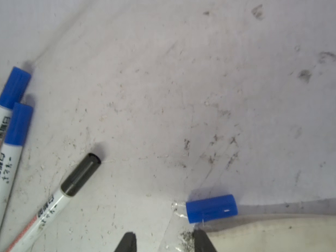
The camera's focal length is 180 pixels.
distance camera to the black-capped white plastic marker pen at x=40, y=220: 14.7 centimeters
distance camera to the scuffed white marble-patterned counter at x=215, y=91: 13.9 centimeters
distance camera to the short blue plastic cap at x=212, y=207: 12.8 centimeters
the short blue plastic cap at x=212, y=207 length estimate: 3.5 centimeters
